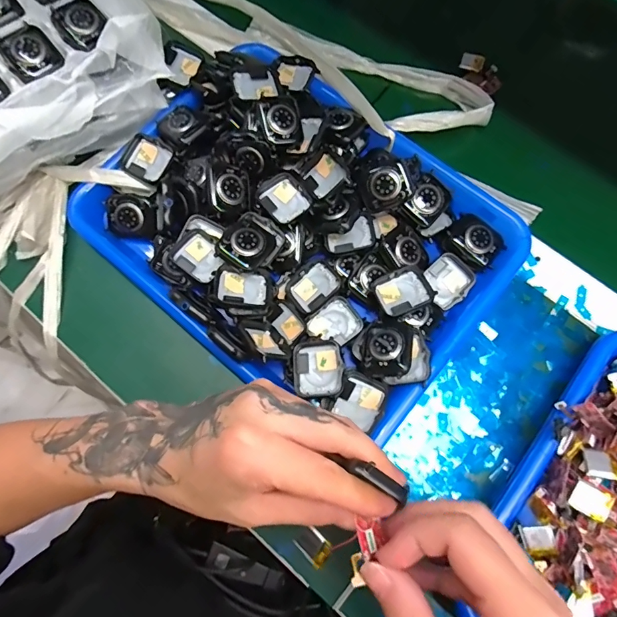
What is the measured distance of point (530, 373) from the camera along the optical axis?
347mm

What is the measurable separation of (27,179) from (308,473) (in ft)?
1.195

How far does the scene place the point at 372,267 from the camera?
351 mm

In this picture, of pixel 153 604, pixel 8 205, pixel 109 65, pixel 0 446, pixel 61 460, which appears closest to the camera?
pixel 61 460

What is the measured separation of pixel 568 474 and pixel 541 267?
0.173 m

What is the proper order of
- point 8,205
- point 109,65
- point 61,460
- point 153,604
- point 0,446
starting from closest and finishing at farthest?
point 61,460 < point 0,446 < point 153,604 < point 109,65 < point 8,205

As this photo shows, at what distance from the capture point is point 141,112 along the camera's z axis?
374 mm

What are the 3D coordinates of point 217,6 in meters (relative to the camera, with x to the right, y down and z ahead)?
(-0.095, -0.312, 0.439)

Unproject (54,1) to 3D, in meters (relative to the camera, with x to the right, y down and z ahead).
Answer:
(-0.205, -0.247, 0.341)

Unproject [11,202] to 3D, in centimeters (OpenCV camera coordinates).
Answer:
(-27.0, -9.7, 38.6)

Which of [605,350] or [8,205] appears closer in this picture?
[605,350]

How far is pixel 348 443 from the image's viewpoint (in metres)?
0.217

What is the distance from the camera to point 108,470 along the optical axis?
234 mm

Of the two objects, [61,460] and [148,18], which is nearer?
[61,460]

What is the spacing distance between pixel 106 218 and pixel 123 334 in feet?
0.388

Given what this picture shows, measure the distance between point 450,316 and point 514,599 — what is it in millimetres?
216

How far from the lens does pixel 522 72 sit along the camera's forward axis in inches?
36.93

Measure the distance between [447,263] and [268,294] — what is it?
0.155m

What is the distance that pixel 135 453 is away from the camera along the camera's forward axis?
0.234 metres

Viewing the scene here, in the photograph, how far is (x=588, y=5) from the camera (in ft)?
2.722

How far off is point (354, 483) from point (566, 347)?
0.247m

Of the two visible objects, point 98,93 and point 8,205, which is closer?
point 98,93

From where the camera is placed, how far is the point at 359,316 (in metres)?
0.349
